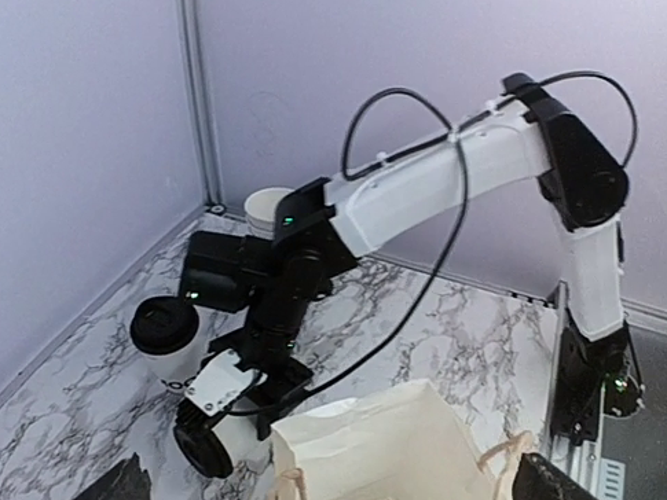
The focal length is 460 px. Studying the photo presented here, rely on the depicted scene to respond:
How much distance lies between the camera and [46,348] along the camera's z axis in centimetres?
63.8

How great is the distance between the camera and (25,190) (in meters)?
0.561

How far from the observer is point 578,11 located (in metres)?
0.515

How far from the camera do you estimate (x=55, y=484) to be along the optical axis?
0.463 m

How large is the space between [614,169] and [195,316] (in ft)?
1.560

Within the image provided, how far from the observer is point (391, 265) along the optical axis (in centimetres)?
80.0

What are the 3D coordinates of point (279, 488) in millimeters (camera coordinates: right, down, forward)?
(-32, 144, 255)

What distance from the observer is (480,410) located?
1.866 feet

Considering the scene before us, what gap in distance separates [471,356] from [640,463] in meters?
0.295

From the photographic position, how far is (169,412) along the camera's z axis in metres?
0.564

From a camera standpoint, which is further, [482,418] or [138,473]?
[482,418]

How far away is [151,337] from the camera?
0.515 m

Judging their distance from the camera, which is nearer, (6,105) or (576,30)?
(6,105)

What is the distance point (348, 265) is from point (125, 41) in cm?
56.2

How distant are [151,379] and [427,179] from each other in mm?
478

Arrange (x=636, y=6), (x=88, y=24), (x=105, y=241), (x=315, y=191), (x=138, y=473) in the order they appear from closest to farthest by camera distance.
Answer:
1. (x=138, y=473)
2. (x=315, y=191)
3. (x=636, y=6)
4. (x=88, y=24)
5. (x=105, y=241)

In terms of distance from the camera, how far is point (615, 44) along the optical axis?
1.694 feet

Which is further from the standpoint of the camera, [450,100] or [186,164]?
[186,164]

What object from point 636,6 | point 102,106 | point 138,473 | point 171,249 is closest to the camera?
point 138,473

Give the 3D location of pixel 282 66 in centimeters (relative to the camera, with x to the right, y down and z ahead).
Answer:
(-8.7, -31.7, 75.8)

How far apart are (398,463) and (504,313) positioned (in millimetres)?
406

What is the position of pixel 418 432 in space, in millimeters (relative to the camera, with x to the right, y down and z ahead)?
(65, 137, 328)

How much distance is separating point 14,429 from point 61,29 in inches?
22.58
